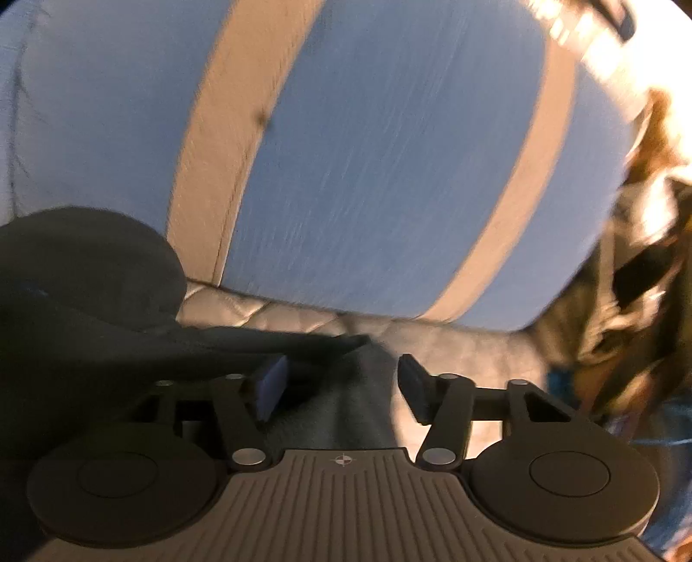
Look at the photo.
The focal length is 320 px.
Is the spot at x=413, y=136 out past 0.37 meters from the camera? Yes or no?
No
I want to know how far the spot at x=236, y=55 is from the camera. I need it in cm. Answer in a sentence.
Measured from the camera, the spot at x=236, y=55 is 13.1 centimeters away.
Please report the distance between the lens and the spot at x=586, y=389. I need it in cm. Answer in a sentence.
The spot at x=586, y=389 lies at roughly 28.6 centimeters from the camera.
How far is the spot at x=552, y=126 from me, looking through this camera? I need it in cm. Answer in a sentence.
The distance from the camera to the spot at x=552, y=126 is 19.6 centimeters.
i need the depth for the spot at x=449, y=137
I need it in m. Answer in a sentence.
The spot at x=449, y=137 has a depth from the camera of 0.186 meters.
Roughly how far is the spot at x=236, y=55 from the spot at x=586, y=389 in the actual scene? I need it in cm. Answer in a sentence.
The vector from the spot at x=236, y=55 to the spot at x=586, y=389 has a length of 46.0 centimeters.
